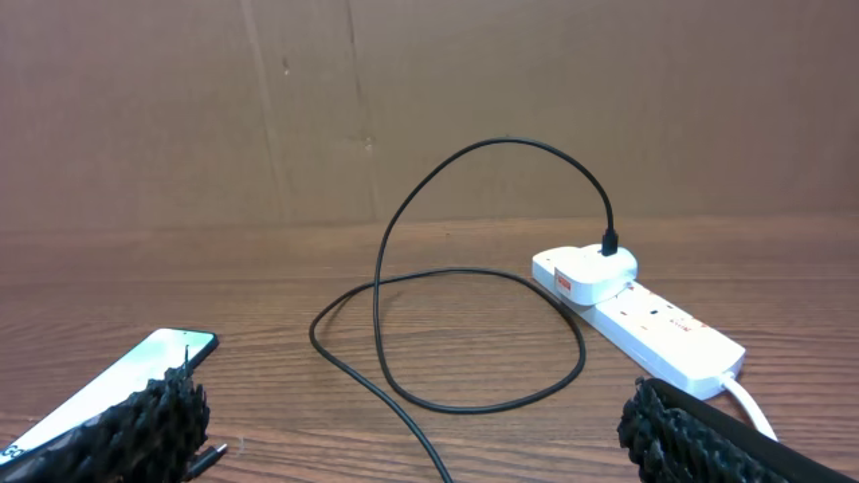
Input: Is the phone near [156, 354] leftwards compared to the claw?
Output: yep
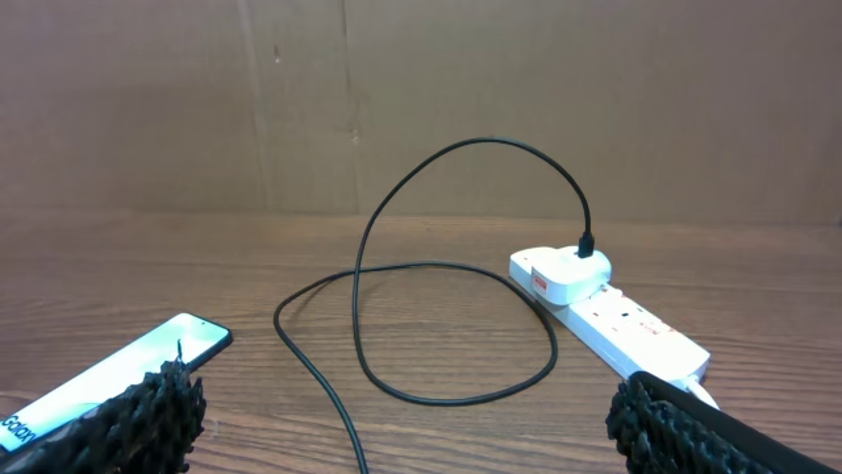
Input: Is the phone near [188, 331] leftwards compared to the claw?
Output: yep
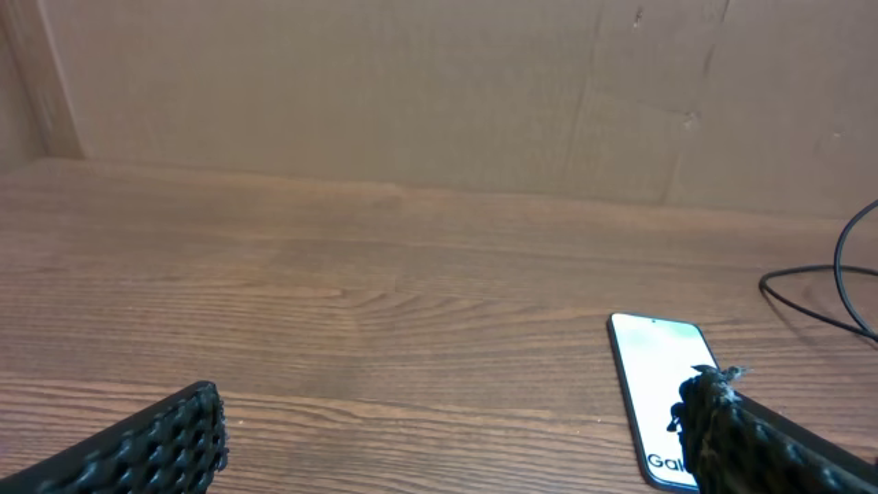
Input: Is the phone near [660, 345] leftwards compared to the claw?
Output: nope
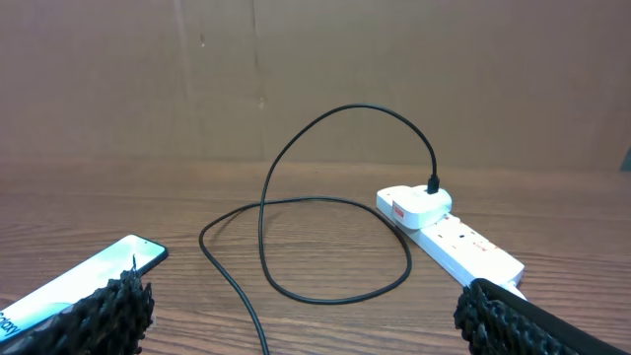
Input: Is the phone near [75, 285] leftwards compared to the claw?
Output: yep
